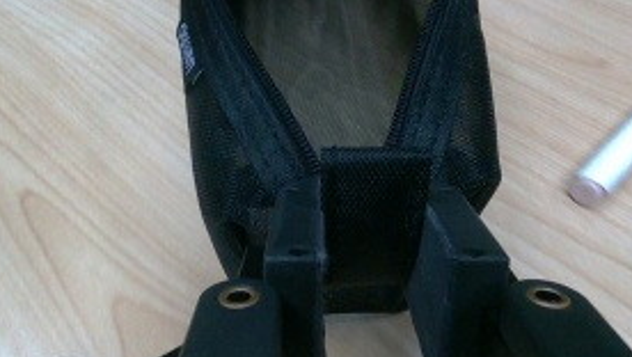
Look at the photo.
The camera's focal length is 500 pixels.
Guess how far the pouch @ 335,97 is from the lens. Answer: Looks like 21.0 cm.
